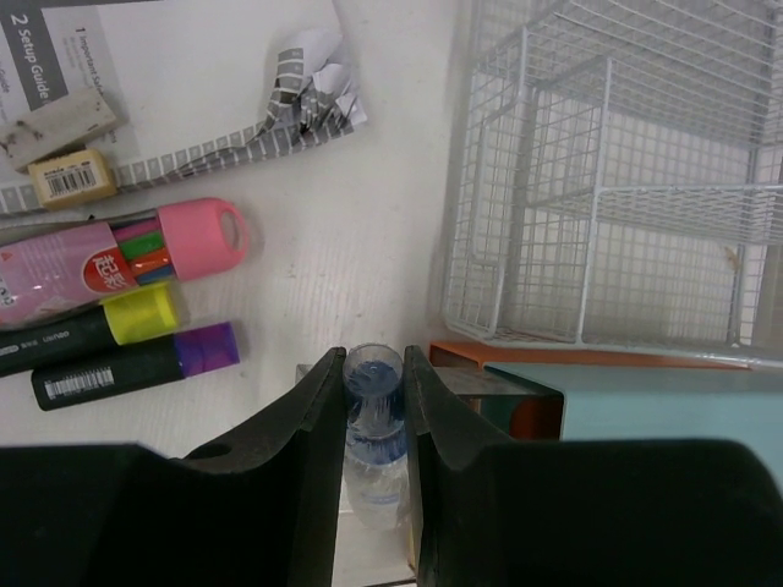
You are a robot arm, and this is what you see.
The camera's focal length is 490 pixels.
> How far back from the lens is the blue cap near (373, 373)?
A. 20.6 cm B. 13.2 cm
B
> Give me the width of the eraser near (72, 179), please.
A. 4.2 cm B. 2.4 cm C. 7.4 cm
B
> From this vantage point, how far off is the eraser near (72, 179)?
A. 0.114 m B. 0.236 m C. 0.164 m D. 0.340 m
B
